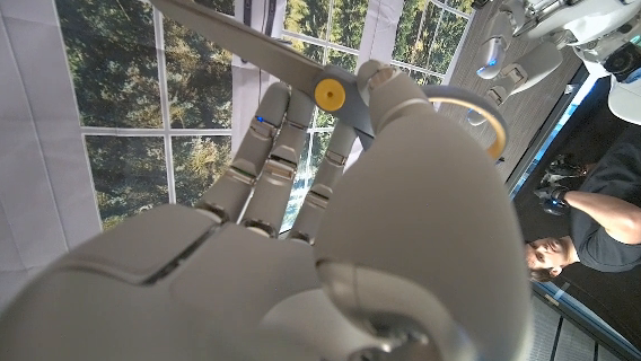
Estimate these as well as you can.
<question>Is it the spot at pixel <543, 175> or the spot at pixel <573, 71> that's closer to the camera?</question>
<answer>The spot at pixel <573, 71>.</answer>
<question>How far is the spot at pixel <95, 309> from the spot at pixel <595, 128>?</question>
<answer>Approx. 218.4 centimeters.</answer>
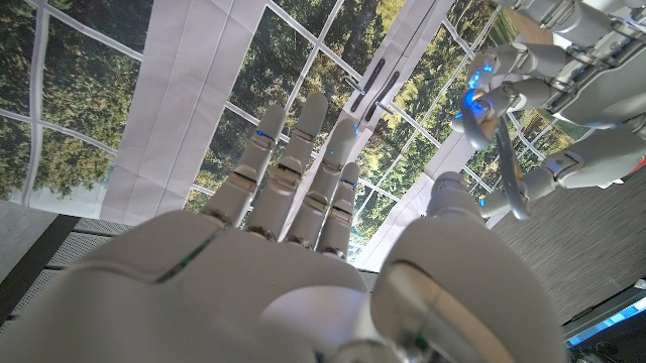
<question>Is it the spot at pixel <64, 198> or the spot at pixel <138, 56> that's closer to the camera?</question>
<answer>The spot at pixel <138, 56>.</answer>
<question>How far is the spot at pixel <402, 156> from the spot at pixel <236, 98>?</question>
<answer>Approx. 45.2 centimeters.</answer>
